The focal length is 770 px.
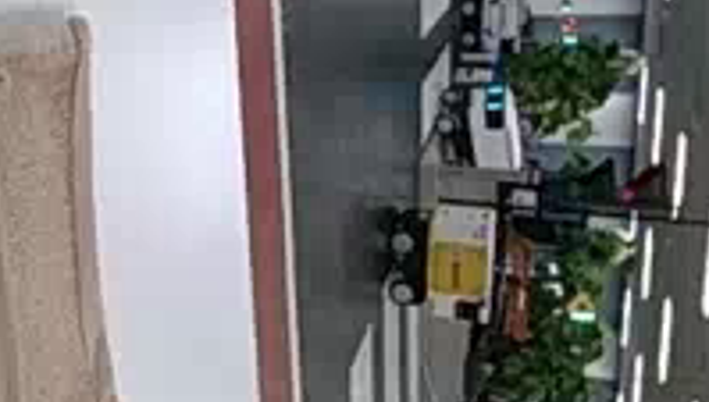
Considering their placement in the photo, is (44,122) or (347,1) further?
(347,1)

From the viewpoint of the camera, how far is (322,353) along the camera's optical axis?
4.093 metres

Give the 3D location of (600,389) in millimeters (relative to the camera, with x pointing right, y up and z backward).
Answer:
(4147, -3222, -14889)

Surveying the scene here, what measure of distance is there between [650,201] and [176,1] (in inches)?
261.78

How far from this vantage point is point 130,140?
1.098 ft

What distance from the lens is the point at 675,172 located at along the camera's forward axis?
11.095 m

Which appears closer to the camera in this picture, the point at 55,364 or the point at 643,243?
the point at 55,364

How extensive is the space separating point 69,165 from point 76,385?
0.084 metres

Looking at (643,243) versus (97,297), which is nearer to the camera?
(97,297)

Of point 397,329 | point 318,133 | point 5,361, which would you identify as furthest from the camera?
point 397,329

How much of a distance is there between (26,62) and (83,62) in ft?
0.087

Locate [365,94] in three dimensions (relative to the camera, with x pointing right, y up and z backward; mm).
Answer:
(51, 640, -4649)

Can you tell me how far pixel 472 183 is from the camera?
6847 millimetres

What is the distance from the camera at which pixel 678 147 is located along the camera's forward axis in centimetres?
1093.1

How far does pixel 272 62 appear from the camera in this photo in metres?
3.004

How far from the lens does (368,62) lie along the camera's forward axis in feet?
15.530

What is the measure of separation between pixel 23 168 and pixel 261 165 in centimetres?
275.7

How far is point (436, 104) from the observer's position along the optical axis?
7.658 m

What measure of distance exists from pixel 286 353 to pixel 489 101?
460.4 cm

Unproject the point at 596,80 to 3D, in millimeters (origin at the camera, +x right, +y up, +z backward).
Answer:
(2691, 1403, -9274)

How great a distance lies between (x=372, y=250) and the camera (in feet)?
16.823

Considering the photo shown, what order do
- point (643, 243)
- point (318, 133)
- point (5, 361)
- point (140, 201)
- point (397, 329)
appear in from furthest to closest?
point (643, 243)
point (397, 329)
point (318, 133)
point (140, 201)
point (5, 361)

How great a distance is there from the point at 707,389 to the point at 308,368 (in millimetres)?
6410
